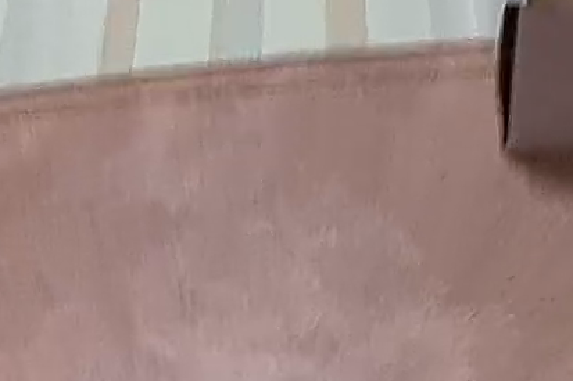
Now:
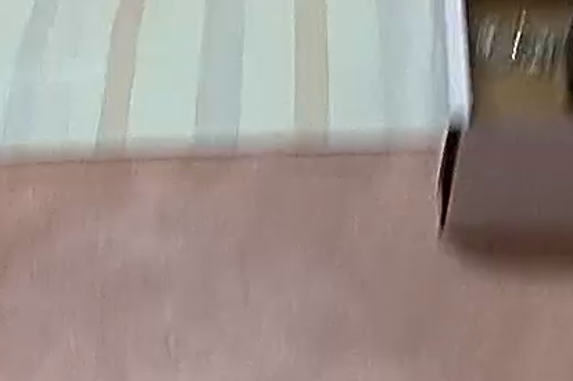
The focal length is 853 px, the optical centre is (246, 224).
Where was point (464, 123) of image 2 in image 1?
[522, 2]
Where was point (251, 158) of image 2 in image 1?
[276, 73]
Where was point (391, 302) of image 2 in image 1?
[448, 237]
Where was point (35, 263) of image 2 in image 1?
[31, 212]
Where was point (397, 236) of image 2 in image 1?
[451, 157]
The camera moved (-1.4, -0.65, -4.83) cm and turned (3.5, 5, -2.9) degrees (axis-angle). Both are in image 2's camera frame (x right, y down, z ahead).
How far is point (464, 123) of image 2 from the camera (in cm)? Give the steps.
In image 1: (522, 2)
Lens distortion: too large to triangulate
Depth: about 23.8 cm
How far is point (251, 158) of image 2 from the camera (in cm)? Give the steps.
In image 1: (276, 73)
Lens distortion: small
Corrected for the turn = (276, 73) rotated by (-3.5, -5, 2.9) degrees = (208, 126)
Parallax in x = 208 - 251 = -43 px
Pixels from centre = 208 - 246 = -38 px
Depth = (focal length * move right - pixels from centre * move ahead) / parallax = (853 * (-1.4) - (-38) * (-4.83)) / (-43) = (-1194.2 - 183.54) / (-43) = -1377.74 / (-43) = 32.0 cm
